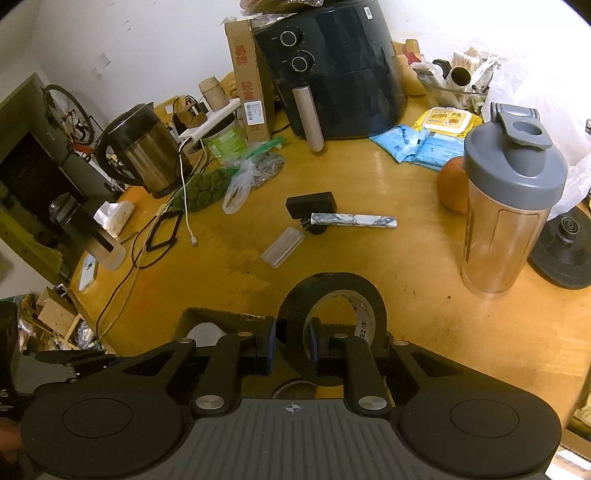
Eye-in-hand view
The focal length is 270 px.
- The black tape roll at pixel column 332, row 291 or the black block at pixel column 313, row 203: which one is nearer the camera?
= black tape roll
- What is the distance between the marbled bar at pixel column 355, row 219 and the black block at pixel column 313, row 203, measured point to point in millimeters? Roughly is fine. Leave out the unit.
= 63
- Along the camera's depth axis, how much farther is the kettle at pixel column 142, row 147 than the air fryer at pixel column 332, row 65 in millimeters? Roughly is fine. Leave out the unit.
= 217
- Report the depth value at the marbled bar at pixel column 355, row 219. (Unit: millimeters) Roughly is fine. Leave out the unit.
= 371
- Given point column 172, row 81 and the shaker bottle at pixel column 510, row 207, return the one closer to the camera.
= shaker bottle at pixel column 510, row 207
- Work out how far point column 150, row 257 is from the camera's viewpoint. (Unit: millimeters) Roughly is fine. Leave out the unit.
= 555
- Tell me how far into the scene point column 164, row 266 sits, measured from the camera. (Unit: millimeters) Roughly is fine. Leave out the unit.
= 513
- Okay, point column 252, row 240 versus point column 175, row 372: which one's closer to the camera?
= point column 175, row 372
